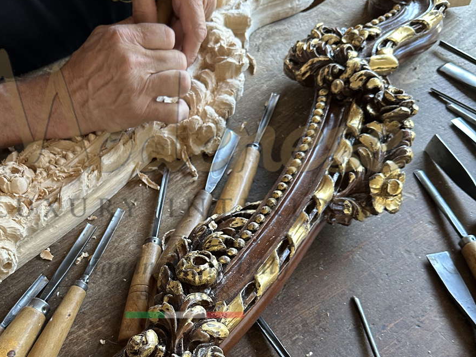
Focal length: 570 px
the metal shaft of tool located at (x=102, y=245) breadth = 0.4 inches
